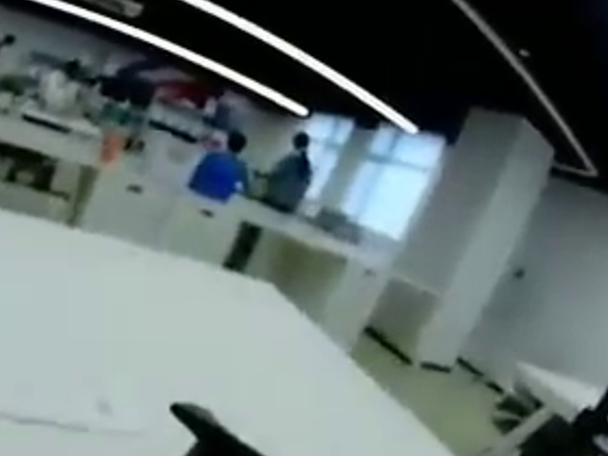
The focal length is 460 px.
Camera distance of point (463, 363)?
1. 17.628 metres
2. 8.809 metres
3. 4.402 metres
3
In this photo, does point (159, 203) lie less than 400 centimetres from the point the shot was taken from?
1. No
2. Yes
2
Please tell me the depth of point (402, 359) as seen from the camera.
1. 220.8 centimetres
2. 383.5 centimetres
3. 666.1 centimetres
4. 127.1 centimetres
2
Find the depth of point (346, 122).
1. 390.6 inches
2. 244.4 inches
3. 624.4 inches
2
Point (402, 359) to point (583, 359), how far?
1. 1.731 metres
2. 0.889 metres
1
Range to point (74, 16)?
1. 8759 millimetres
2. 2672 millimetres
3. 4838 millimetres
3
